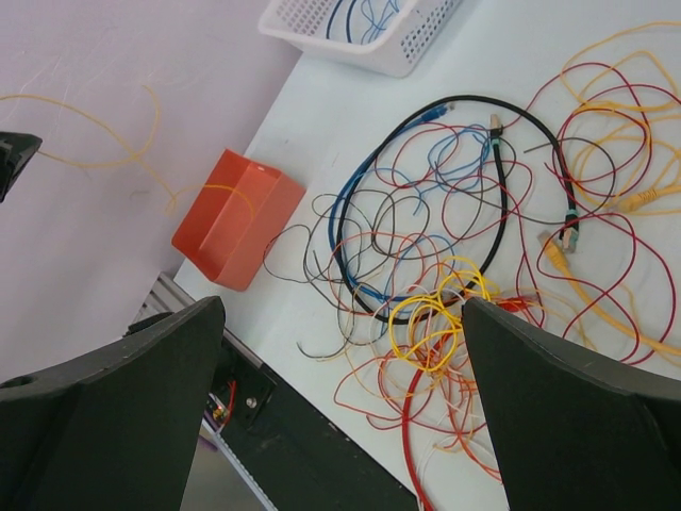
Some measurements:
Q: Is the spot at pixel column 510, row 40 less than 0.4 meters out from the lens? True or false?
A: false
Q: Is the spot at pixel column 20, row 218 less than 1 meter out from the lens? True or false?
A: true
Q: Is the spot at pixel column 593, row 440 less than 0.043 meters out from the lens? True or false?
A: false
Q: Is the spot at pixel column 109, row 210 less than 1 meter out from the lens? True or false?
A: true
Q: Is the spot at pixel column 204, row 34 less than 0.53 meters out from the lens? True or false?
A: false
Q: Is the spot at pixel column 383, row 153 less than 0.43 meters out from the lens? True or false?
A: false
